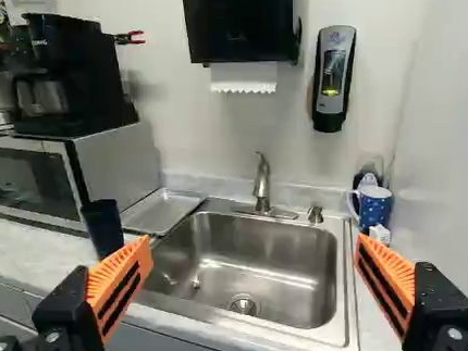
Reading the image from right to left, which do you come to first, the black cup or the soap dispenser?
the soap dispenser
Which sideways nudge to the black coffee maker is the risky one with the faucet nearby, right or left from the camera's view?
right
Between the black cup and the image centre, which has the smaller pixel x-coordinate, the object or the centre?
the object
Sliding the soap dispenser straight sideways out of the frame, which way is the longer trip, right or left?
left
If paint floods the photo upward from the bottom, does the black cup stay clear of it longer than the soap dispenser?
no
